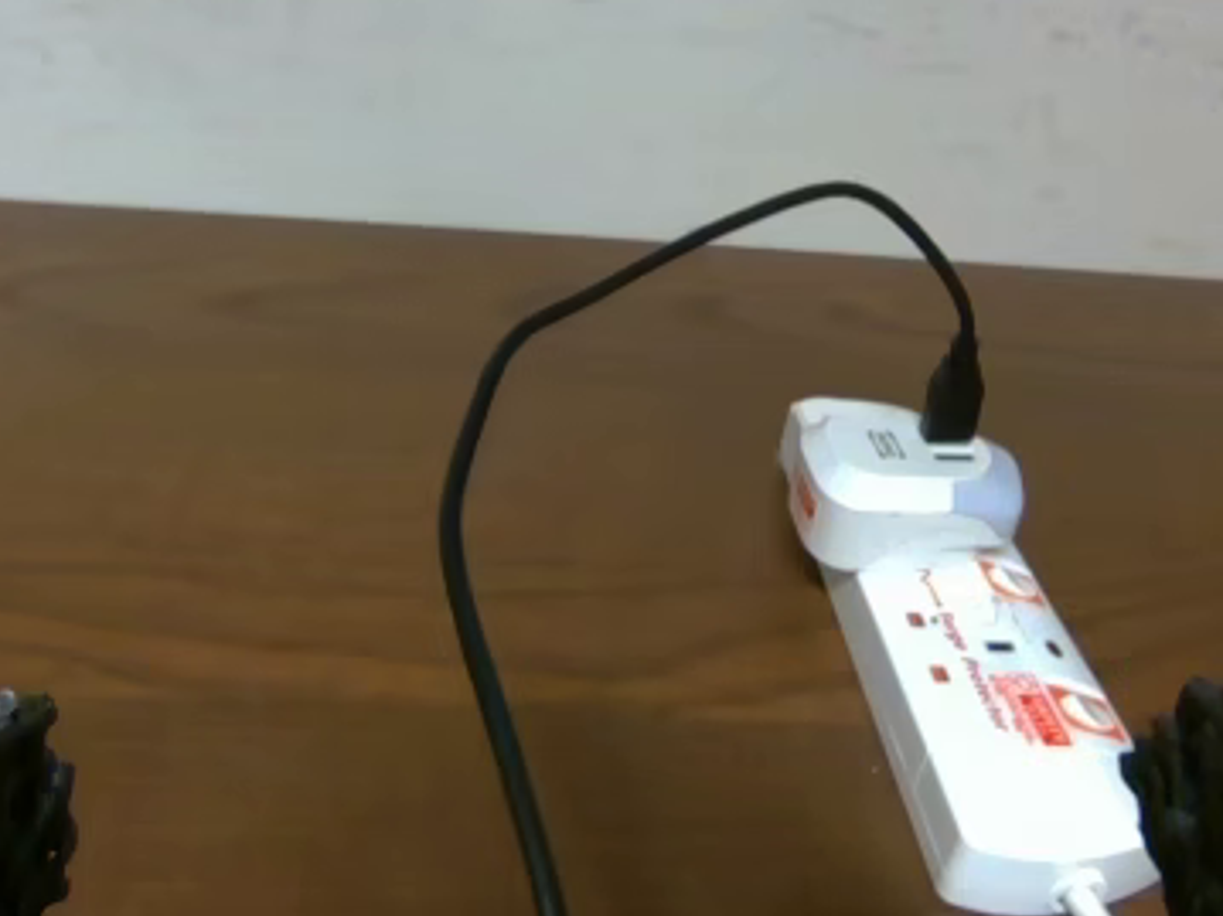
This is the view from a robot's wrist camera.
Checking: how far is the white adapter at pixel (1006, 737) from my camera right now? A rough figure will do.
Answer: roughly 30 centimetres
